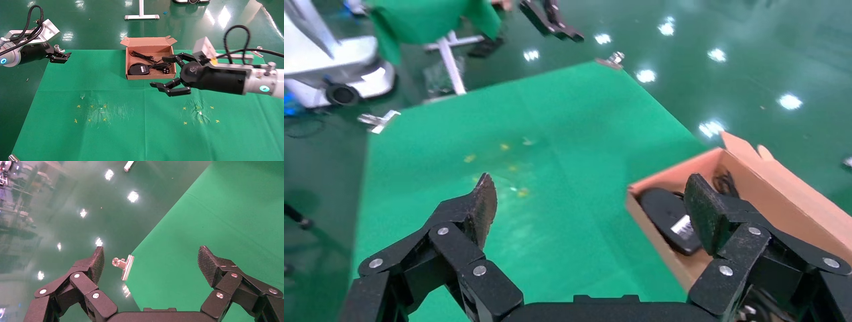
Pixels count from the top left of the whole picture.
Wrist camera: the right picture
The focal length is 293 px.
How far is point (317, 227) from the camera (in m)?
1.31
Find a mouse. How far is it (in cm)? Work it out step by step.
Position in the image: (670, 215)
Edges: (652, 188), (696, 250)
Size in the image = sqrt((696 - 652)**2 + (250 - 188)**2) = 76 px
True size ~ 9.9 cm
Distance = focal length * true size / size in the image = 293 * 9.9 / 76 = 38.2 cm
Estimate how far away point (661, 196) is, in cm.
41.1
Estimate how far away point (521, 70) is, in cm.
210.7
